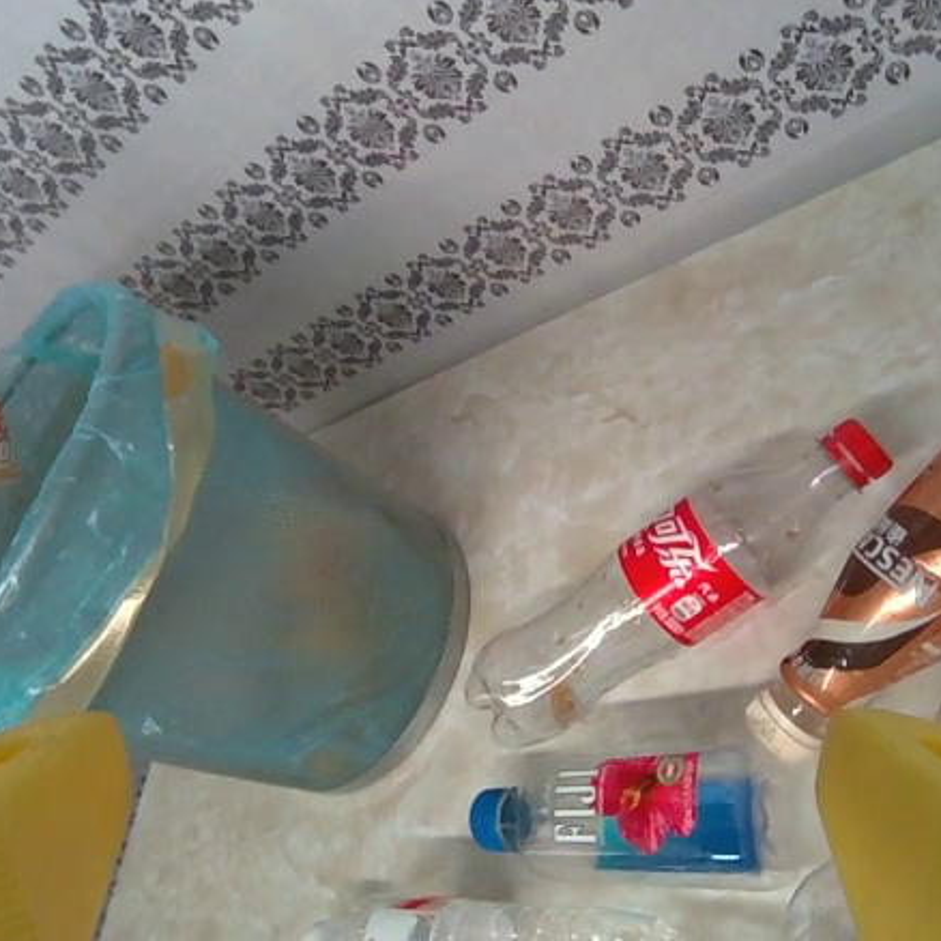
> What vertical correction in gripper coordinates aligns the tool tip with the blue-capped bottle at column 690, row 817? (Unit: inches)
8.4 in down
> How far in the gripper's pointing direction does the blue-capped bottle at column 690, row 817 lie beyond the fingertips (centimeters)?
16.9 cm
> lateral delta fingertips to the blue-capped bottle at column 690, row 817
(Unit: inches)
3.5 in right
